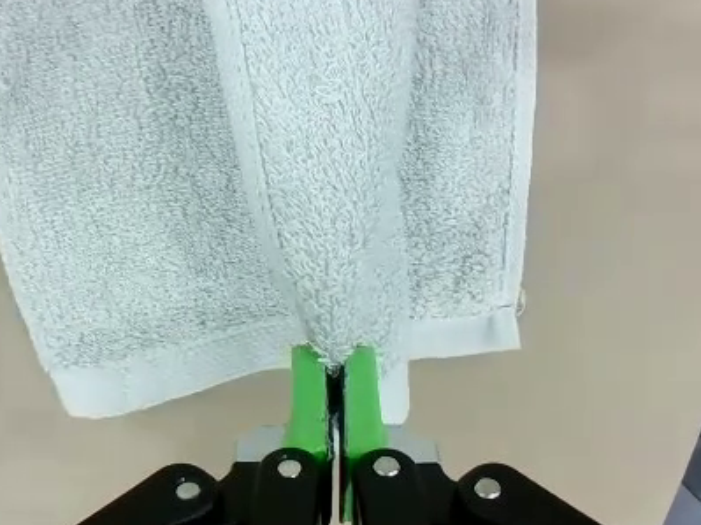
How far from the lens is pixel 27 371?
0.694ft

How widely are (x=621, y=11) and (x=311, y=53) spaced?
0.355ft

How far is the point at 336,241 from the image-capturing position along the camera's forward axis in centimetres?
14.0

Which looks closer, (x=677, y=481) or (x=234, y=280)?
(x=234, y=280)

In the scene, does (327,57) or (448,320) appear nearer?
(327,57)

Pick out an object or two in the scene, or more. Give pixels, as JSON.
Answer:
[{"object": "towel", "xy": [225, 90]}]

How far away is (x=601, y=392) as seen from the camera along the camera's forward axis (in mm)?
246

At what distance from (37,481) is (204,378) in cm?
10.7

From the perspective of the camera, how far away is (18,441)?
0.745ft

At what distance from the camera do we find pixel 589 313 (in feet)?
0.741

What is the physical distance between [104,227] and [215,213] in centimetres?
3.6

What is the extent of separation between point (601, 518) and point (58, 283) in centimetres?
27.2

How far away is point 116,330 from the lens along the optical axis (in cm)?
19.1

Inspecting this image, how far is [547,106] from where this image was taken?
0.187 metres

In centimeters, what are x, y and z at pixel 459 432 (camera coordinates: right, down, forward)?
(4.4, 6.8, 24.6)

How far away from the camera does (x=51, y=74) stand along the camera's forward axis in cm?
16.5

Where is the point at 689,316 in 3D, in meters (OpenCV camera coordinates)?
(0.138, 0.024, 0.235)

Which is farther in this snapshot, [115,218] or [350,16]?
[115,218]
